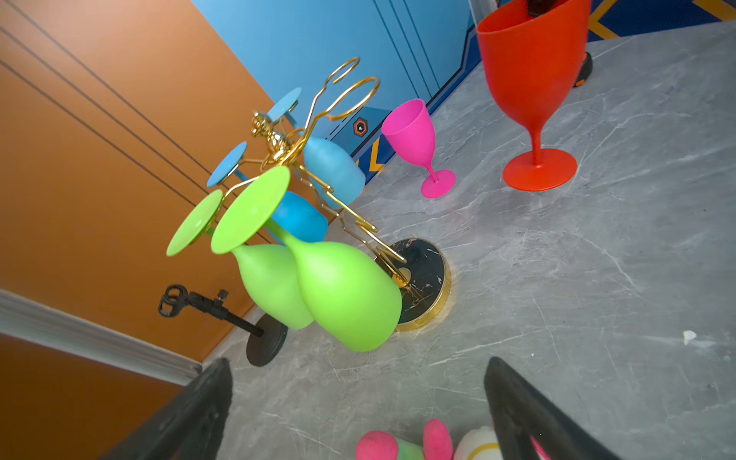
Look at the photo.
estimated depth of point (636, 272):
28.4 centimetres
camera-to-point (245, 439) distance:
45.5 centimetres
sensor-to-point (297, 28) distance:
55.0 centimetres
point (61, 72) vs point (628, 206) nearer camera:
point (628, 206)
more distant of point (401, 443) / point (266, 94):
point (266, 94)
